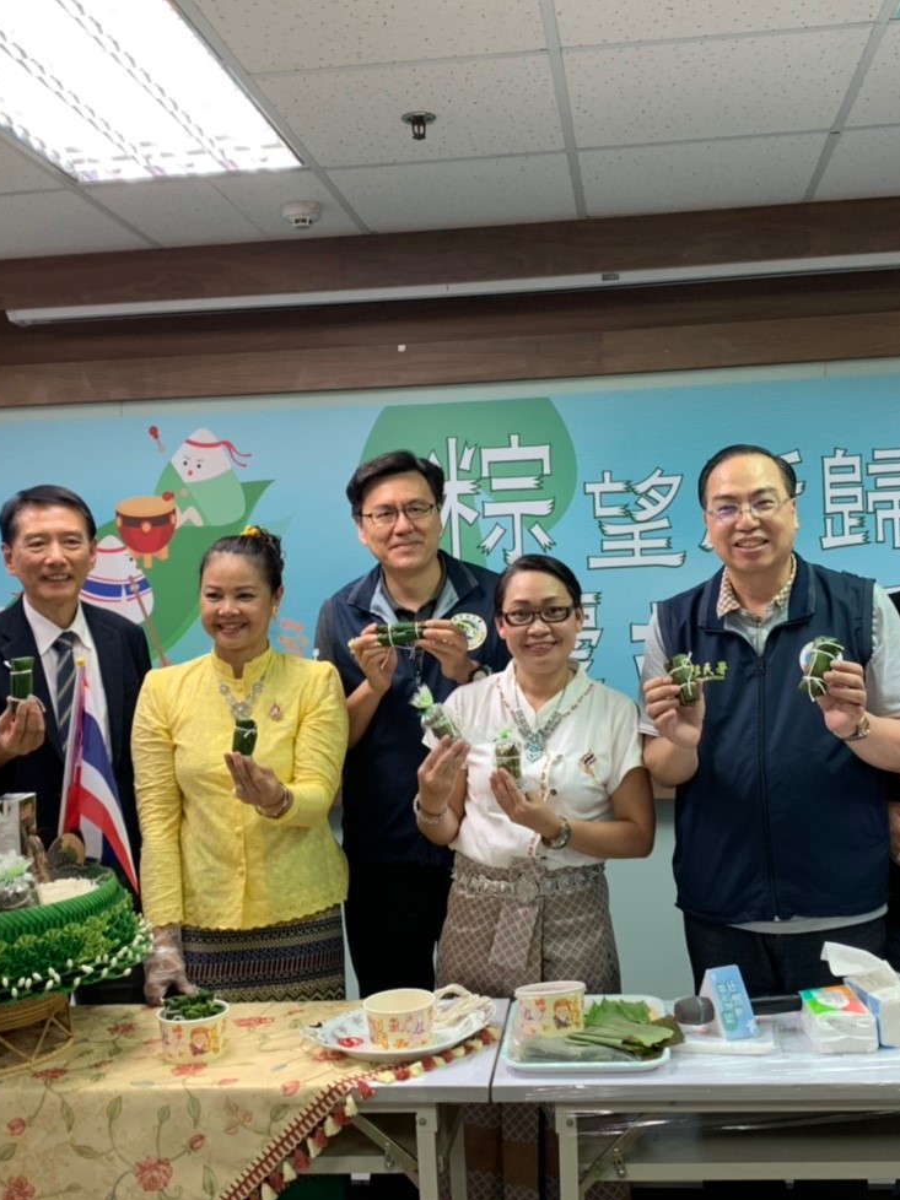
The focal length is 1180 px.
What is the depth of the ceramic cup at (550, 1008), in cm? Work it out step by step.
Edges: (516, 1008), (584, 1008)
Real size across the line of sight: about 11.7 cm
Size in the image = 584 - 516 = 68 px
Depth = focal length * real size / size in the image = 1180 * 11.7 / 68 = 203.0 cm
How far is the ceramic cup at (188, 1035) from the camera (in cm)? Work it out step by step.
Edges: (157, 1012), (228, 1012)
Real size across the line of sight: about 12.1 cm
Size in the image = 228 - 157 = 71 px
Depth = focal length * real size / size in the image = 1180 * 12.1 / 71 = 201.1 cm
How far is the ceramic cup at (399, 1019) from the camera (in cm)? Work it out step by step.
Edges: (364, 1015), (433, 1015)
Real size across the line of sight: about 11.6 cm
Size in the image = 433 - 364 = 69 px
Depth = focal length * real size / size in the image = 1180 * 11.6 / 69 = 198.4 cm
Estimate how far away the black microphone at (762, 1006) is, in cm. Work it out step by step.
Edges: (673, 1010), (800, 1009)
Real size across the line of sight: about 22.7 cm
Size in the image = sqrt((800 - 673)^2 + (1010 - 1009)^2) = 127 px
Depth = focal length * real size / size in the image = 1180 * 22.7 / 127 = 210.9 cm
